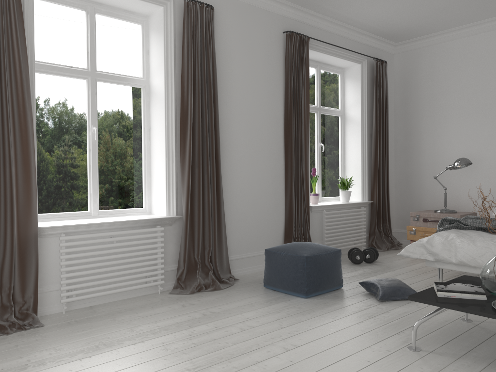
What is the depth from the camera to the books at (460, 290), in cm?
257.5
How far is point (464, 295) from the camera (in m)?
2.566
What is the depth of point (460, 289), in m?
2.575
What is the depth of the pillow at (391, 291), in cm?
368.5
